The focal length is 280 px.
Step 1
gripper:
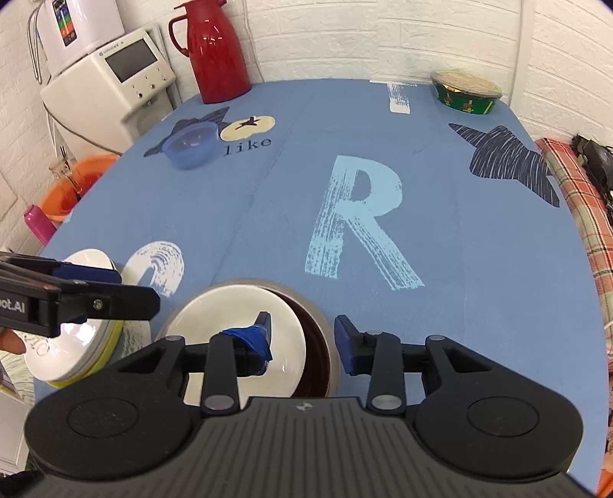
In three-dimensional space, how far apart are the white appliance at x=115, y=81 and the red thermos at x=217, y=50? 0.280 meters.
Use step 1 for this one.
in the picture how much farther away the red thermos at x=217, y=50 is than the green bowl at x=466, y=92 0.117 meters.
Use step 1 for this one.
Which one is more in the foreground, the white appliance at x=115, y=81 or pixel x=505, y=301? Pixel x=505, y=301.
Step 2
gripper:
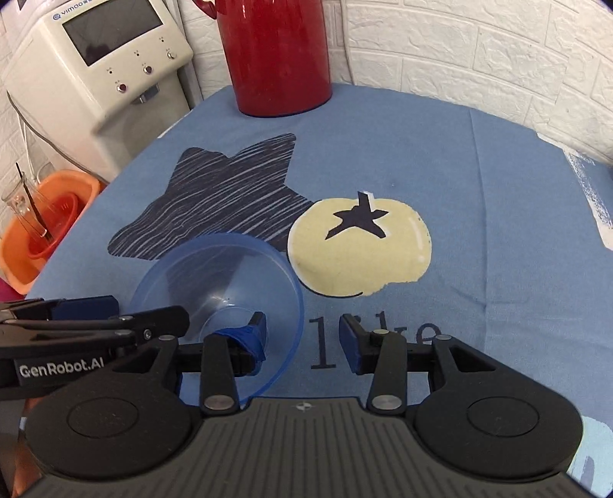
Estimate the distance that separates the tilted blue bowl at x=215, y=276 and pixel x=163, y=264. 0.036 meters.
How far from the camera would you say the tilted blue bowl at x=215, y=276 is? 0.177 meters.
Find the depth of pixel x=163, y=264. 0.155 meters.
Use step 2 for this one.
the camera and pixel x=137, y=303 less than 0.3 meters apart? Yes.
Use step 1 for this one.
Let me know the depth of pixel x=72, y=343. 0.207 meters.
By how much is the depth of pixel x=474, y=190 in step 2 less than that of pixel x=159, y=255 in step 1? 0.094 meters.
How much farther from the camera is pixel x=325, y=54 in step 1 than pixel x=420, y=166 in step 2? 0.338 meters.
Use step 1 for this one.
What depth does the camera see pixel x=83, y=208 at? 0.432 meters.
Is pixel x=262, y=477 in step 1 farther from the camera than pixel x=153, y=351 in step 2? No.
